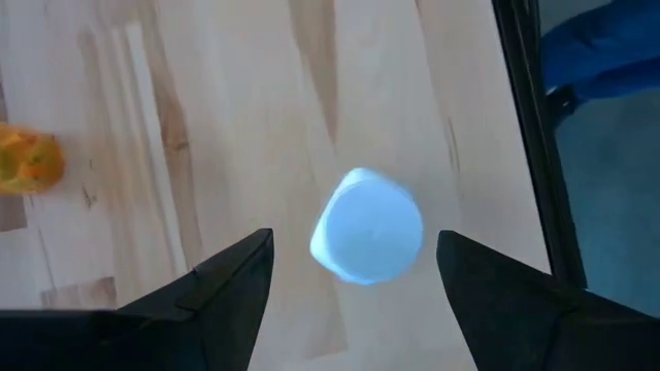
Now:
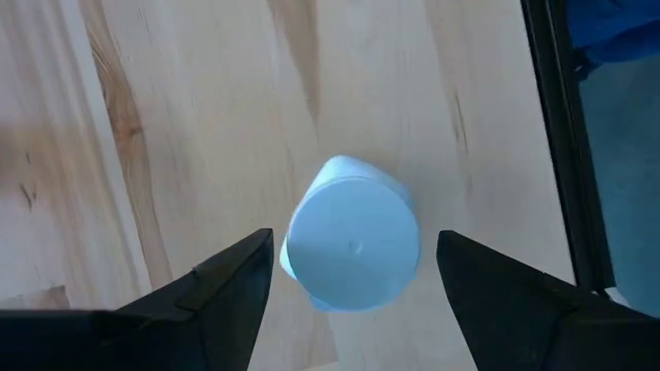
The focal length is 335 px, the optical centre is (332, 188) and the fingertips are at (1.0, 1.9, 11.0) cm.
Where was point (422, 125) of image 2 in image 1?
[422, 144]
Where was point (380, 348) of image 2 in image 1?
[384, 337]
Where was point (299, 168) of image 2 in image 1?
[320, 179]
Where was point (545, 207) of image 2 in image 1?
[525, 217]
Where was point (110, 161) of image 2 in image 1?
[160, 169]
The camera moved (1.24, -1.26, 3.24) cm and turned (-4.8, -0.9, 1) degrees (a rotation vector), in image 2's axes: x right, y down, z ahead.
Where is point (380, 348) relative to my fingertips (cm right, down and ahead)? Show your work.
Match in image 1: (384, 337)
Lens distortion: small
Without the rotation = (384, 337) rotated by (4.8, 0.9, -1) degrees = (390, 304)
Disparity in y = 304 - 348 = -44 px
Pixels from centre = 304 - 188 = 116 px
Depth = (focal length · move down - pixels from centre · move ahead) / disparity = (335 · (-1.26) - 116 · 3.24) / (-44) = (-422.1 - 375.84) / (-44) = -797.94 / (-44) = 18.1 cm
Right of the camera = (x - centre x) · depth / focal length = (380 - 332) · 18.1 / 335 = 2.6 cm
Down from the camera = (y - centre y) · depth / focal length = (348 - 188) · 18.1 / 335 = 8.6 cm
From the fingertips = (right, down, depth) - fingertips = (2.6, 8.6, 18.1) - (1.0, 1.9, 11.0) = (1.6, 6.7, 7.1) cm
Would the fingertips close on that exact spot? no
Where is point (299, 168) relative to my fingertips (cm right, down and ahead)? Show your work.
Match in image 1: (320, 179)
Lens distortion: small
Without the rotation = (320, 179) rotated by (4.8, 0.9, -1) degrees = (325, 151)
Disparity in x = 325 - 299 = 26 px
Pixels from centre = 325 - 332 = -7 px
Depth = (focal length · move right - pixels from centre · move ahead) / disparity = (335 · 1.24 - (-7) · 3.24) / 26 = (415.4 - (-22.68)) / 26 = 438.08 / 26 = 16.8 cm
Right of the camera = (x - centre x) · depth / focal length = (299 - 332) · 16.8 / 335 = -1.7 cm
Down from the camera = (y - centre y) · depth / focal length = (168 - 188) · 16.8 / 335 = -1.0 cm
From the fingertips = (right, down, depth) - fingertips = (-1.7, -1.0, 16.8) - (1.0, 1.9, 11.0) = (-2.7, -2.9, 5.8) cm
Would the fingertips close on that exact spot? no
